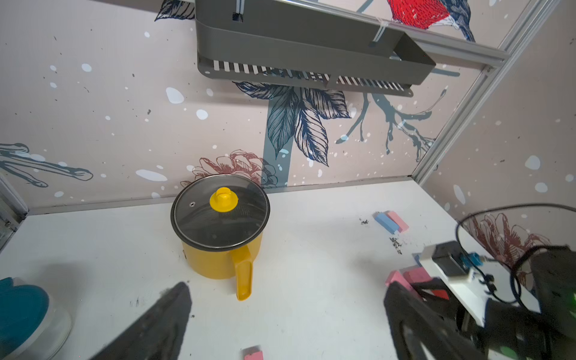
Need to know if the spot at pixel [206, 37] is further from the camera than the spot at pixel [277, 281]. Answer yes or no.
No
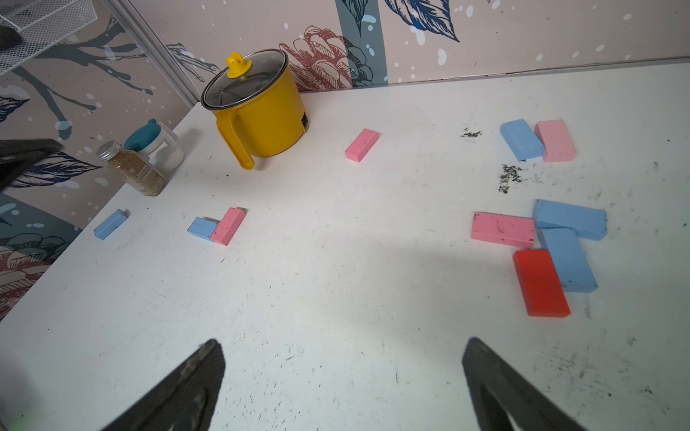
Need to know if the spot at pixel [136, 95] is further from the camera than the spot at pixel [623, 138]. Answer yes or no.
Yes
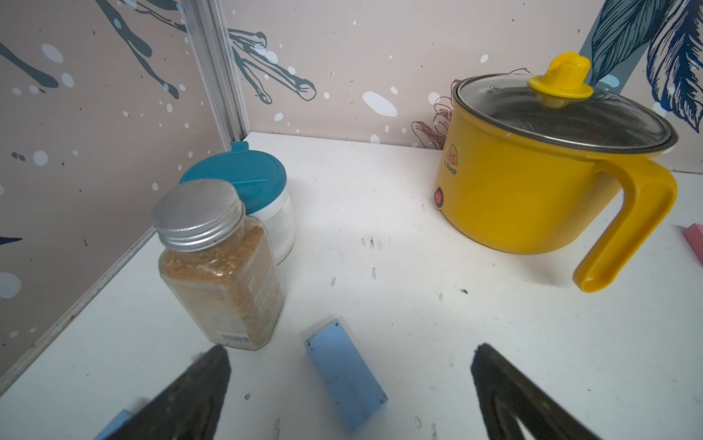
Need to know if the spot at pixel [299, 101] is further from the camera than the spot at pixel [215, 261]. Answer yes or no.
Yes
